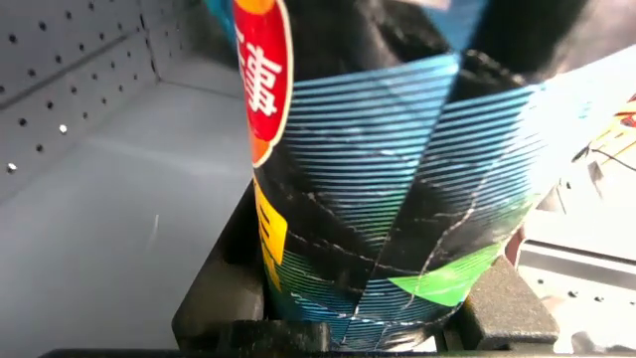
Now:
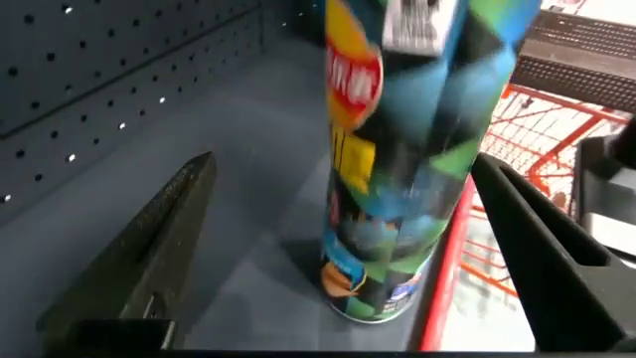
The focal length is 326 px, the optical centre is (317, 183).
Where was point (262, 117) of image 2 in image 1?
[164, 169]
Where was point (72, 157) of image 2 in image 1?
out of view
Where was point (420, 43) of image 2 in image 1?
moved
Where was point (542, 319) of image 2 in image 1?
on the gripper
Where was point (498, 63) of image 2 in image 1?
moved
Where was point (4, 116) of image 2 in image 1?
out of view
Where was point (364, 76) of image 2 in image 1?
moved
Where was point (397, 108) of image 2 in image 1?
moved
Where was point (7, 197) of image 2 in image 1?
out of view
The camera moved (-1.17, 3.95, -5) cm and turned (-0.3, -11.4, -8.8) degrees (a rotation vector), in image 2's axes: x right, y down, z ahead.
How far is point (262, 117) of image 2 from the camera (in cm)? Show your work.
In image 1: (164, 169)
Lens distortion: small
Without the rotation = (164, 169) rotated by (0.3, 11.4, 8.8) degrees = (241, 151)
Parallax in y = 151 - 117 = 34 px
Pixels from centre = 151 - 183 = -32 px
Depth = (focal length × move down - pixels from centre × move ahead) / parallax = (326 × 3.95 - (-32) × (-5)) / 34 = (1287.7 - 160) / 34 = 1127.7 / 34 = 33.2 cm
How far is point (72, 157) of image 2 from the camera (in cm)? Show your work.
In image 1: out of view, so can't triangulate
Depth ≈ 24.9 cm
